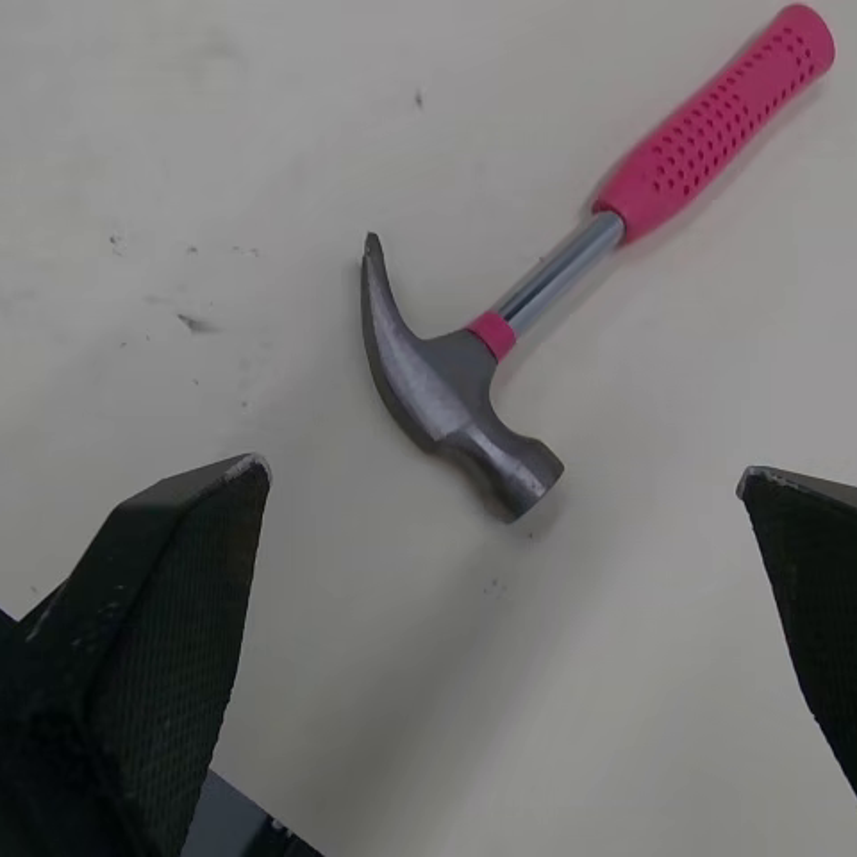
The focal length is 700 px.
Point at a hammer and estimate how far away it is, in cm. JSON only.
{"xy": [432, 382], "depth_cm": 16.1}
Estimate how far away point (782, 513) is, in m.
0.091
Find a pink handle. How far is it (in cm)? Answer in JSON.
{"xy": [695, 143], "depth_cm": 19.2}
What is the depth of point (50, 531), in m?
0.151
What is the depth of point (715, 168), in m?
0.195
